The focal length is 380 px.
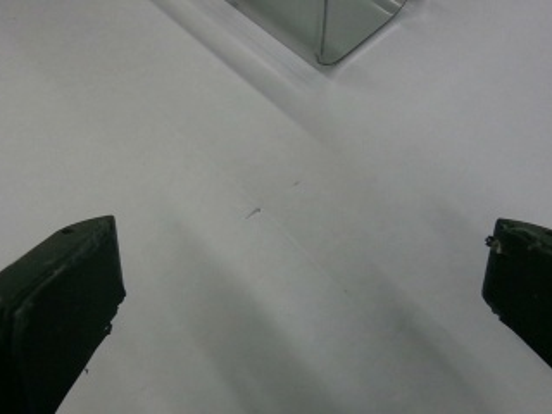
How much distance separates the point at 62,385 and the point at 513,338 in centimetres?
12.4

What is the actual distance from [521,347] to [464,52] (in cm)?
11.9

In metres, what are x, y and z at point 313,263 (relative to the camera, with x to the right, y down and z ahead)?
(0.013, 0.019, 0.129)

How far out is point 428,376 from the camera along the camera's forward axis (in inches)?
4.50

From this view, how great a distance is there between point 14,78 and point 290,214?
144 millimetres

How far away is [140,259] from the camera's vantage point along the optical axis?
5.23 inches

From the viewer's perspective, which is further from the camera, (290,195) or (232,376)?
(290,195)

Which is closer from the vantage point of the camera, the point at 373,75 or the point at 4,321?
the point at 4,321

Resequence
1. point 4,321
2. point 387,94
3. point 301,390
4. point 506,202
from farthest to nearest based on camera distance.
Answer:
point 387,94 → point 506,202 → point 301,390 → point 4,321

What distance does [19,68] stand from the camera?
17.2 centimetres

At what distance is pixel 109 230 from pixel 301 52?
123mm

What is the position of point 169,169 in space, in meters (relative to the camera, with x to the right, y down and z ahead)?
(-0.042, -0.015, 0.146)

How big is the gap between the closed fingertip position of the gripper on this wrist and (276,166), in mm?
39

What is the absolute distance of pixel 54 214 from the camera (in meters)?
0.141

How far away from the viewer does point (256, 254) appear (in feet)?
0.432

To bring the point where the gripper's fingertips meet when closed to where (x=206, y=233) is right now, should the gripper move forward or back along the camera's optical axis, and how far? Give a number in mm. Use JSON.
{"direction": "forward", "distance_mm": 23}

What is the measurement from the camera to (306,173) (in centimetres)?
14.3

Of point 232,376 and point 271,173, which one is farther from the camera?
point 271,173

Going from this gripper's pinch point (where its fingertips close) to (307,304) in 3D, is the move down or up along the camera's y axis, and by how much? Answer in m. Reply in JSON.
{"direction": "down", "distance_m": 0.026}

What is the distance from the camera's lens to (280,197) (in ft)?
0.458

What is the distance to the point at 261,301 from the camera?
12.5 centimetres

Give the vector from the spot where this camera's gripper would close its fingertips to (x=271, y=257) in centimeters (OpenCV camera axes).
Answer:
(-0.9, 1.1, 1.8)

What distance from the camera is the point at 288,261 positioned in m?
0.130

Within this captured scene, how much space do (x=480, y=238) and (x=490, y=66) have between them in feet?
0.256

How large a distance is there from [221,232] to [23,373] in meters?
0.085

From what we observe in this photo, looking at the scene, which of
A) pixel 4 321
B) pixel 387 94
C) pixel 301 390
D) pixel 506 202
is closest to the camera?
pixel 4 321

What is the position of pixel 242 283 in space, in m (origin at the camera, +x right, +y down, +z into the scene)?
(-0.012, 0.026, 0.128)
